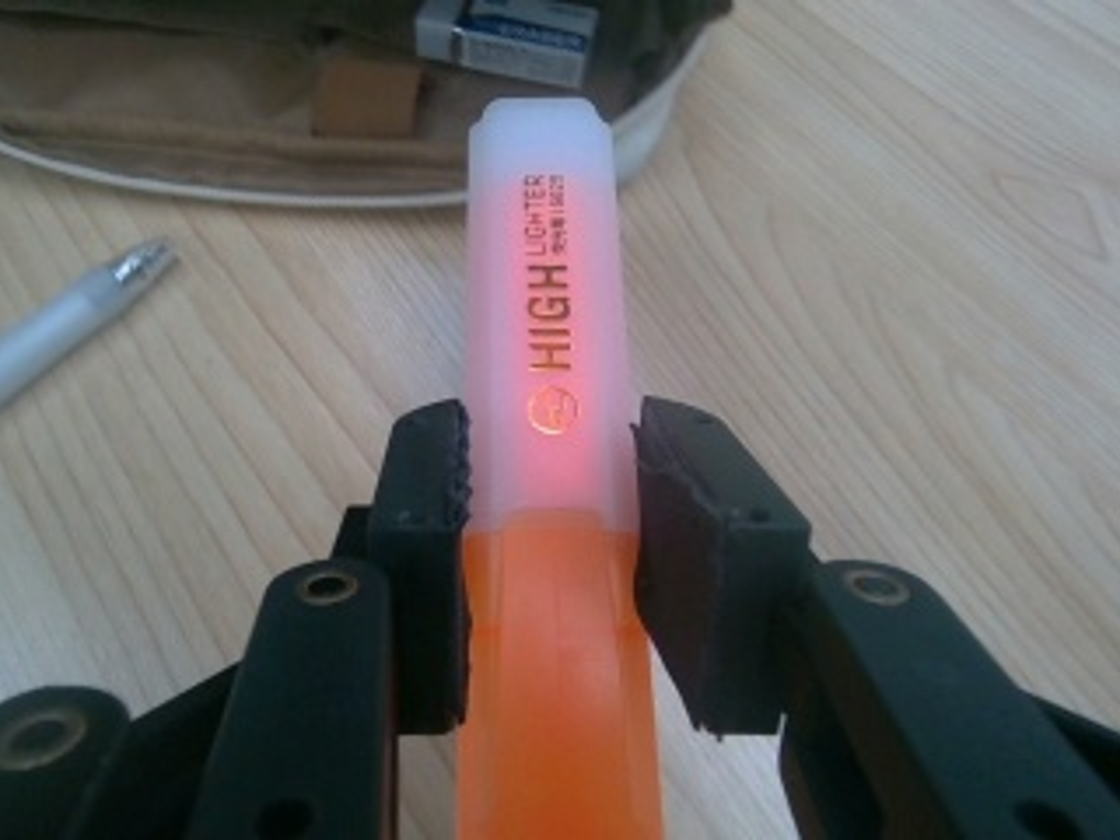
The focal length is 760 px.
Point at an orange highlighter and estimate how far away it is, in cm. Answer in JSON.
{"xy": [561, 778], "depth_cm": 7.3}
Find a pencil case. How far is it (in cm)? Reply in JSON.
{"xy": [162, 96], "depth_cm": 19.9}
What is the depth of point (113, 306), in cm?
17.4
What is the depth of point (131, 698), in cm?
14.3
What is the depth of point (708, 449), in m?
0.082
